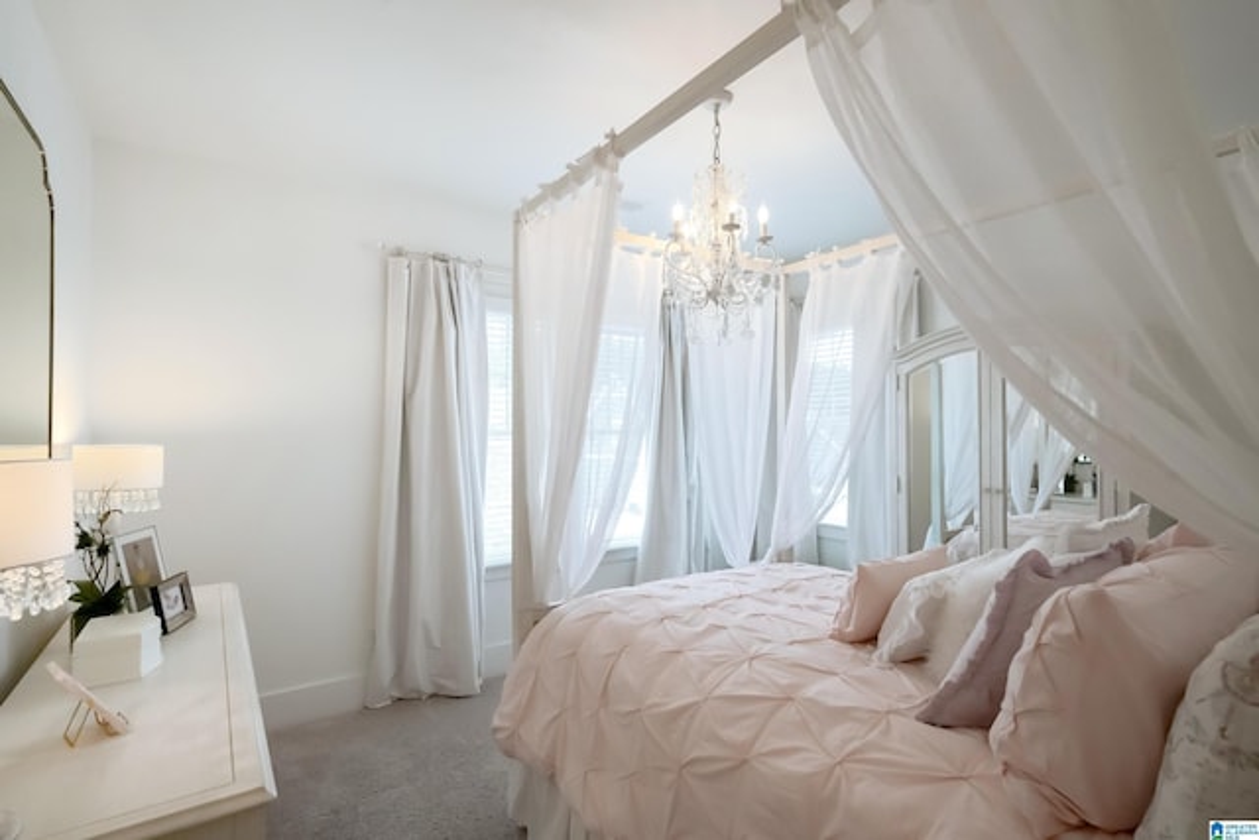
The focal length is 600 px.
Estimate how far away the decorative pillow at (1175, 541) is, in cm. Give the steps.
Opposite edges: (1137, 558), (1213, 542)
True size ≈ 20.3 cm
Size in the image = sqrt((1213 - 1137)^2 + (558 - 542)^2) = 78 px
Distance = focal length * true size / size in the image = 600 * 20.3 / 78 = 156.2 cm
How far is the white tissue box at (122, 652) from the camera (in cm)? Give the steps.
Opposite edges: (70, 658), (163, 658)
True size ≈ 23.9 cm
Size in the image = 163 - 70 = 93 px
Distance = focal length * true size / size in the image = 600 * 23.9 / 93 = 154.2 cm
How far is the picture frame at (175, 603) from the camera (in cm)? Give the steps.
Opposite edges: (166, 578), (182, 626)
True size ≈ 17.1 cm
Size in the image = sqrt((182 - 166)^2 + (626 - 578)^2) = 51 px
Distance = focal length * true size / size in the image = 600 * 17.1 / 51 = 201.2 cm
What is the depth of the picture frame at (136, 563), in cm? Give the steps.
Opposite edges: (134, 531), (150, 606)
True size ≈ 27.7 cm
Size in the image = sqrt((150 - 134)^2 + (606 - 531)^2) = 77 px
Distance = focal length * true size / size in the image = 600 * 27.7 / 77 = 215.8 cm
